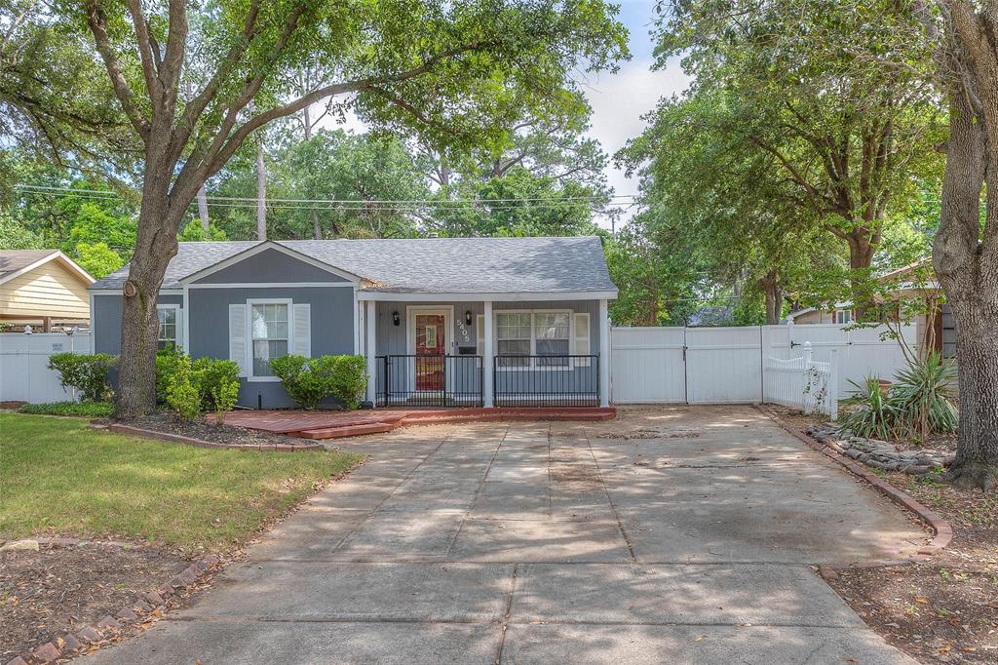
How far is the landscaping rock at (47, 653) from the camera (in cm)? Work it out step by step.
Endpoints: (35, 661), (60, 651)
Real size ≈ 14.2 cm
Size in the image = √((60 − 35)² + (661 − 651)²) = 27 px
Focal length ≈ 670 px
Distance = focal length × real size / size in the image = 670 × 14.2 / 27 = 352.4 cm
